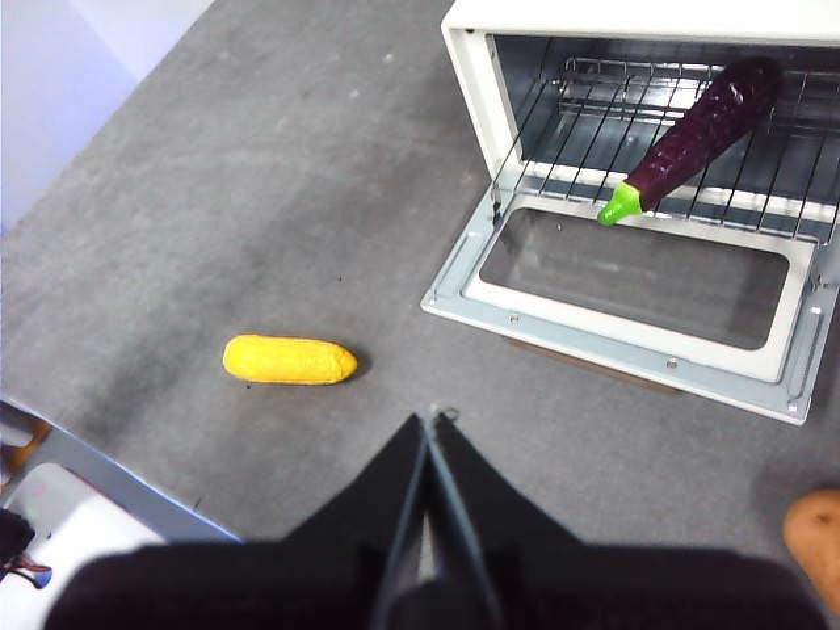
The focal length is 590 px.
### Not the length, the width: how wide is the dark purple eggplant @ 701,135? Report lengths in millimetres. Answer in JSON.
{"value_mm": 38}

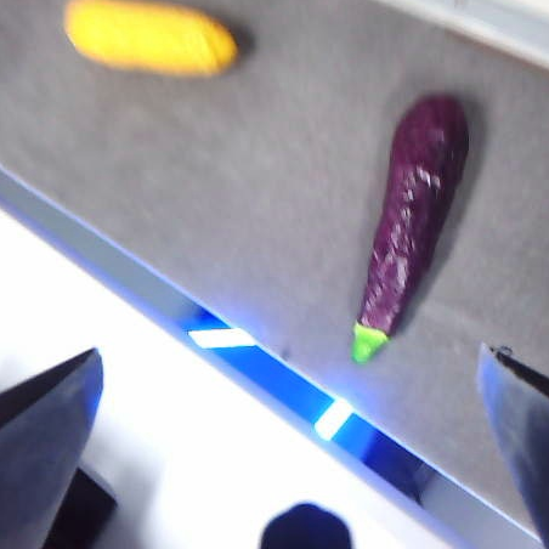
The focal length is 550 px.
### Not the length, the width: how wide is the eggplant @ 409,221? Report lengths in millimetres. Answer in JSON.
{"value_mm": 35}

